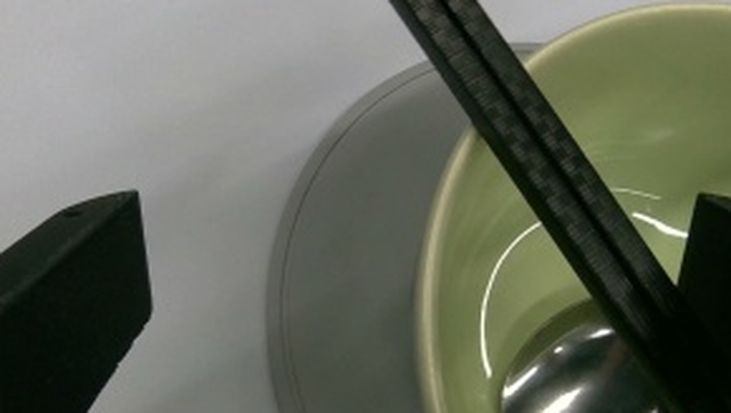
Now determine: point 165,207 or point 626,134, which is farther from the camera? Point 165,207.
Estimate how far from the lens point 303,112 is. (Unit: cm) 16.5 cm.
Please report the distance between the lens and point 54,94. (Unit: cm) 15.8 cm.
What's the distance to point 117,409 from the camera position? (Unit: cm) 13.9 cm.
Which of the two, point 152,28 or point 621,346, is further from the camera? Point 152,28.
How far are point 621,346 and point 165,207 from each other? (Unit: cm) 12.0 cm.
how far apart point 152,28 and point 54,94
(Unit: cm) 3.5 cm.
